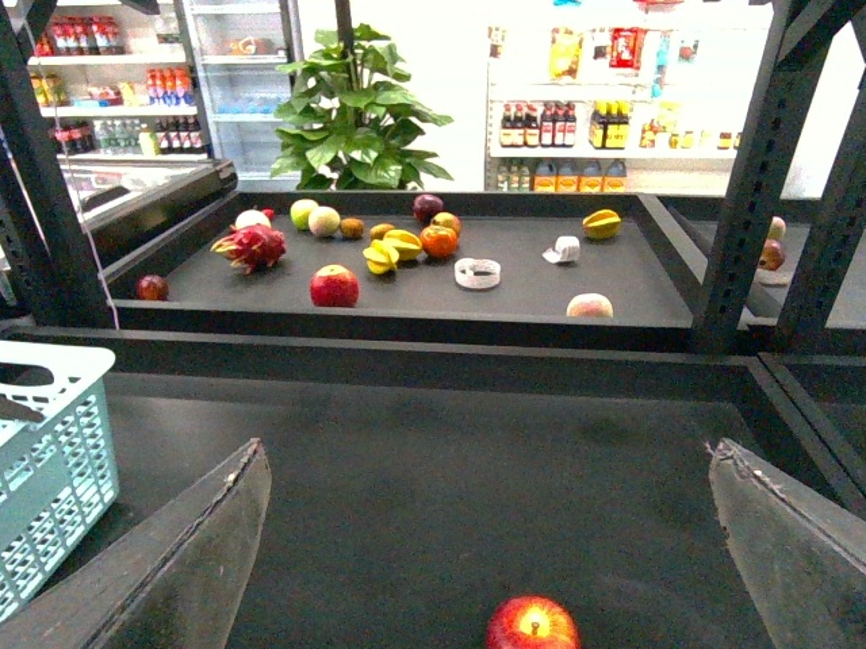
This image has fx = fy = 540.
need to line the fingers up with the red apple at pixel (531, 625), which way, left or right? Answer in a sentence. With respect to the fingers, the red apple at pixel (531, 625) is located on the right.
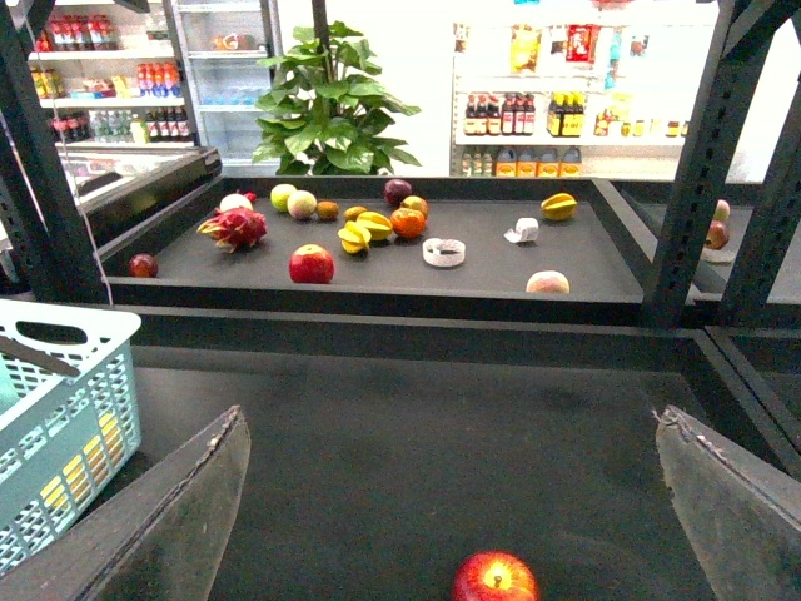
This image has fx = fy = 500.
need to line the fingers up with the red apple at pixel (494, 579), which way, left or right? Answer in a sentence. With respect to the fingers, the red apple at pixel (494, 579) is located on the right.
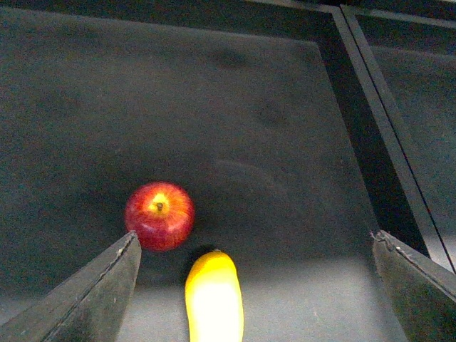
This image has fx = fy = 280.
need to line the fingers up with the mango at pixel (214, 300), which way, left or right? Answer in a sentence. With respect to the fingers, the mango at pixel (214, 300) is located on the left.
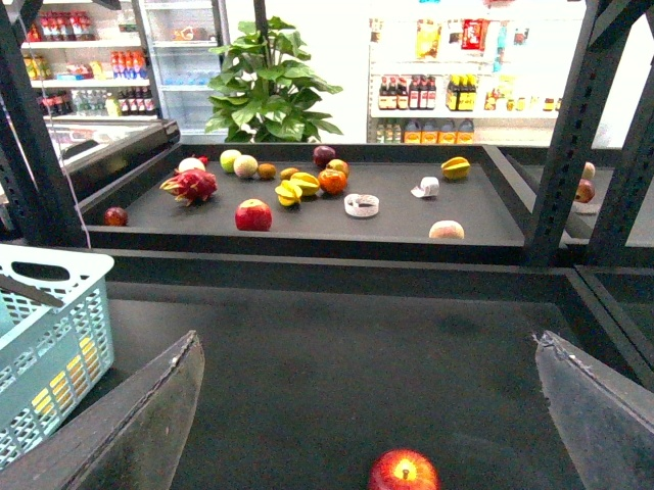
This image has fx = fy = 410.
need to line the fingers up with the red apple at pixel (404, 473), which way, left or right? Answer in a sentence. With respect to the fingers, the red apple at pixel (404, 473) is located on the right.
